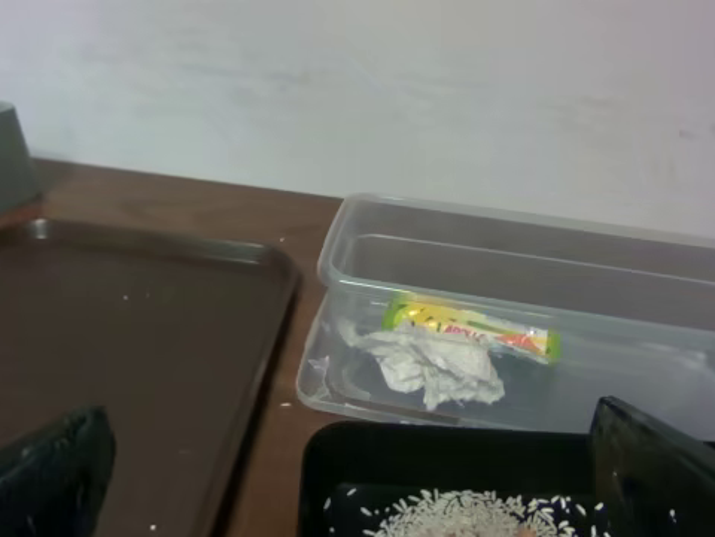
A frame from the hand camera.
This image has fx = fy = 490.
**What distance along the pointing axis separates the jaws from the snack wrapper seen at (529, 342)? Use a full sentence.**
The along-axis distance from the fingertips to the snack wrapper seen at (529, 342) works out to 23.6 cm.

**Do you need to move left to be aligned with the snack wrapper seen at (529, 342)? (yes/no)**
no

